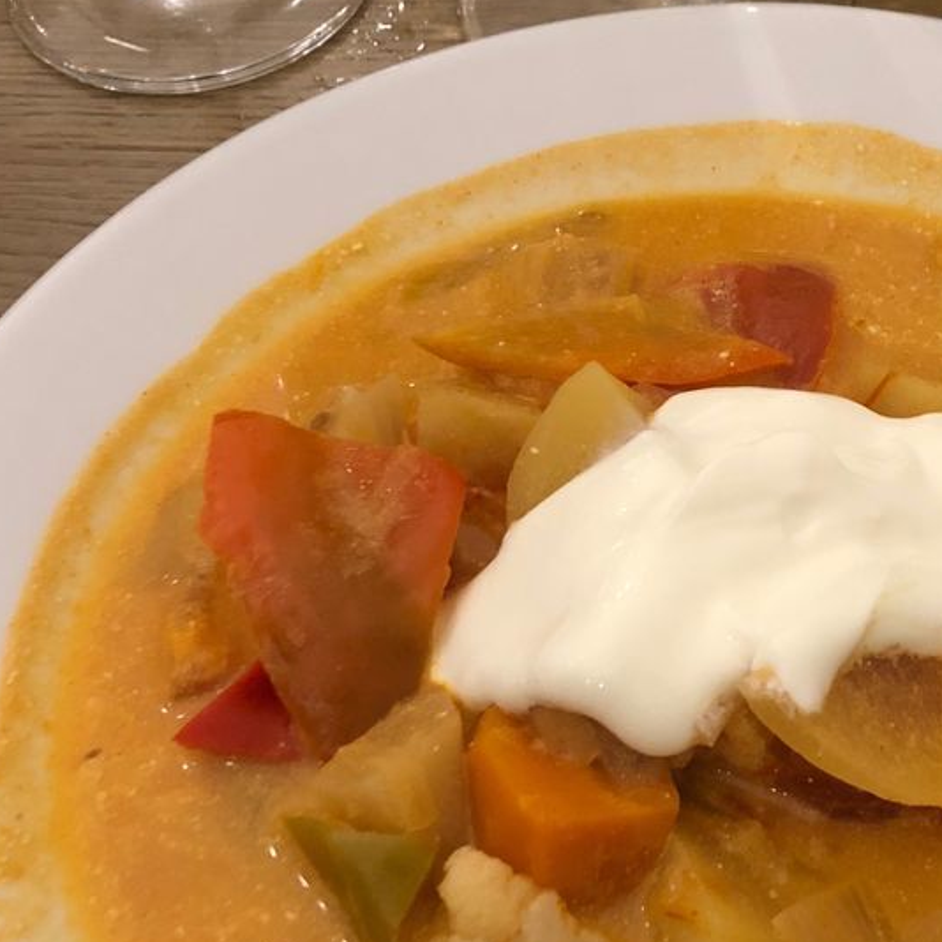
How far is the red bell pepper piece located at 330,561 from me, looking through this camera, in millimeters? From the viewpoint of this photo, the red bell pepper piece located at 330,561 is 401 millimeters away.
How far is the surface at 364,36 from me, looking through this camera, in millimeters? From the viewpoint of this photo, the surface at 364,36 is 535 millimeters away.
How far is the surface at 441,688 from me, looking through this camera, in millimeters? From the viewpoint of this photo, the surface at 441,688 is 401 millimeters away.
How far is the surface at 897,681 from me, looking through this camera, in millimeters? From the viewpoint of this photo, the surface at 897,681 is 399 millimeters away.
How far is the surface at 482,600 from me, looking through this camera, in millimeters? From the viewpoint of this photo, the surface at 482,600 is 404 millimeters away.
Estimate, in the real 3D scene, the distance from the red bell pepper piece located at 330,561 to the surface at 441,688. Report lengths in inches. The red bell pepper piece located at 330,561 and the surface at 441,688 are 1.1 inches apart.
